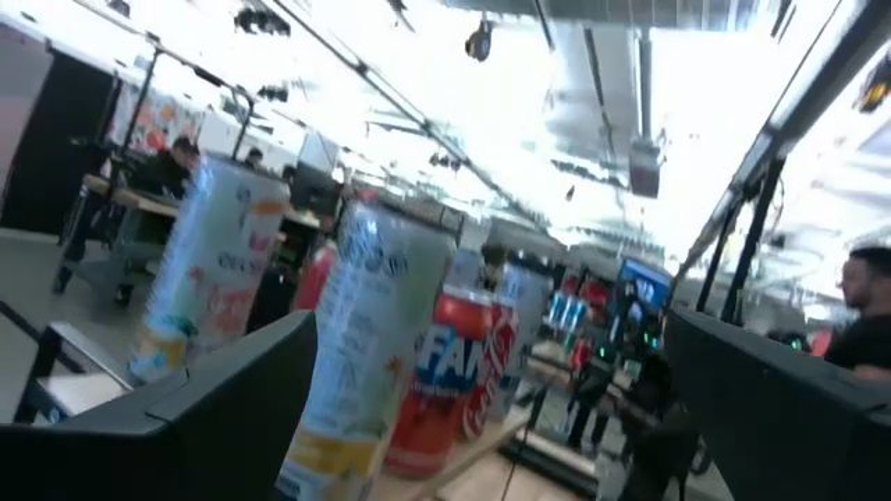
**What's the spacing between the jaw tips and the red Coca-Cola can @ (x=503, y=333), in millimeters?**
Roughly 269mm.

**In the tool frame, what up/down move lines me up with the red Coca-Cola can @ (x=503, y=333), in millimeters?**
133mm down.

